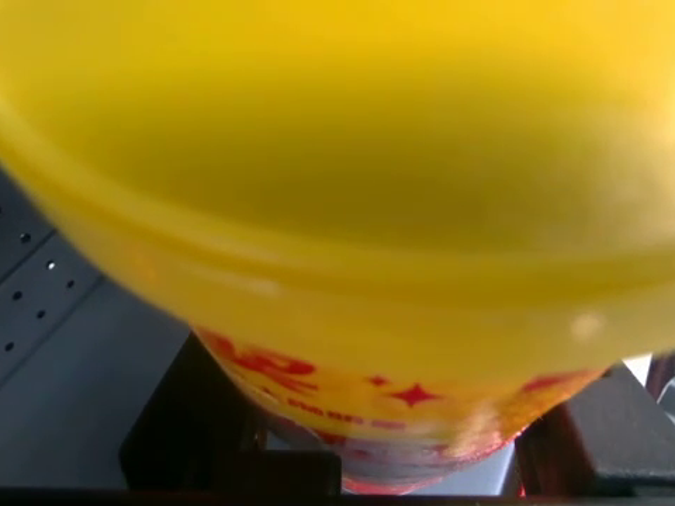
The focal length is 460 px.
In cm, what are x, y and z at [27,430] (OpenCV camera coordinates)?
(-18.1, 10.4, 26.7)

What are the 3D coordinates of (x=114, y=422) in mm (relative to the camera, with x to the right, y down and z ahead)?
(-131, 100, 270)

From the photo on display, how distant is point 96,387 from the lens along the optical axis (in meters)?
0.282

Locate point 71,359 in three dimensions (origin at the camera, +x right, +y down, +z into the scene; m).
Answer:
(-0.169, 0.067, 0.291)

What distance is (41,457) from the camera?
260mm

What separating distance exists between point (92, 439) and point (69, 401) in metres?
0.029

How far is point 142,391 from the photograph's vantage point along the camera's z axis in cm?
27.9

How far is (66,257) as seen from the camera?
0.291 m

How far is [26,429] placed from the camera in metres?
0.267

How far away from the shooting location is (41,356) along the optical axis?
29.2 centimetres

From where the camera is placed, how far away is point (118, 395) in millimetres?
278

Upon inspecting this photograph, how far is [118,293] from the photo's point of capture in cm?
31.8

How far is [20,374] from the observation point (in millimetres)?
284
